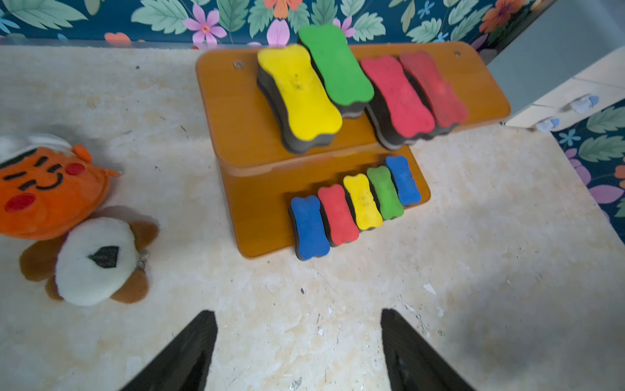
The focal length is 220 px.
> Let me check the distance from point <104, 214> to point <77, 264>. (in meters) Roughly is fine. Just the number.
0.06
> Let me check the distance from point <119, 145> to point <94, 91>. (in meters) Roughly is fine. Just the number.
0.09
> Let me check the distance from point <275, 134> to point <49, 71>. (in meters) Roughly is fine. Just the number.
0.35
> Does point <49, 71> lie beyond 0.18 m of the camera? Return a boolean.
True
